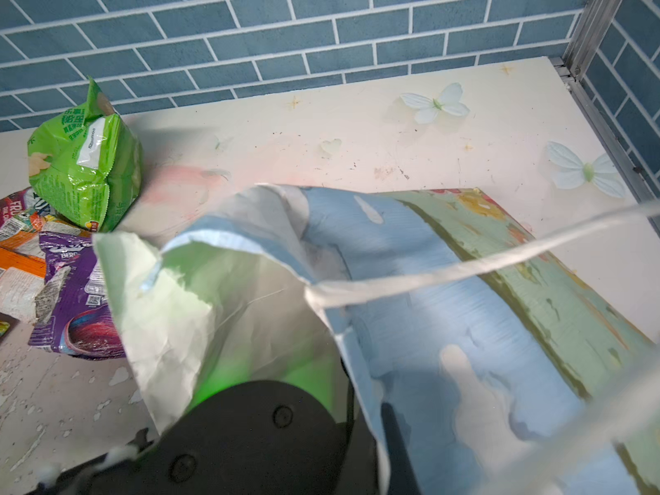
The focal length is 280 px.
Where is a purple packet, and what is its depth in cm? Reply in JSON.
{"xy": [75, 328], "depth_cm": 29.0}
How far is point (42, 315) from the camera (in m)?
0.305
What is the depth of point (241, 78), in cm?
52.2
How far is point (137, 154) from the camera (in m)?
0.413
